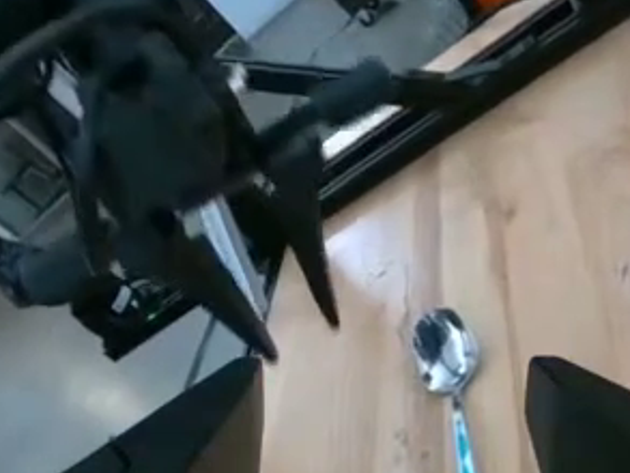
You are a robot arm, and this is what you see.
Operator: Which sits in front relative to the camera, the point at (514, 310) or the point at (209, 140)?
Robot: Between the point at (514, 310) and the point at (209, 140), the one closer to the camera is the point at (209, 140).
Operator: What's the depth of the point at (69, 448) in this frame?
Robot: The point at (69, 448) appears at a camera distance of 313.3cm.
Operator: For the log: distance between the point at (192, 110) and the point at (69, 448)?
Robot: The point at (192, 110) and the point at (69, 448) sit about 323.5cm from each other.
Operator: For this image, determine the depth of the point at (570, 207).
Robot: Along the camera's viewing axis, the point at (570, 207) is 40.9cm out.
Operator: What's the distance from my viewpoint to the point at (192, 110)?
Robot: The camera depth at the point at (192, 110) is 25.2cm.
Operator: Find the depth of the point at (330, 250).
Robot: The point at (330, 250) is at a depth of 61.4cm.
Operator: Given 14cm, is the point at (600, 357) nearer the camera than that? Answer yes or no.
Robot: No.
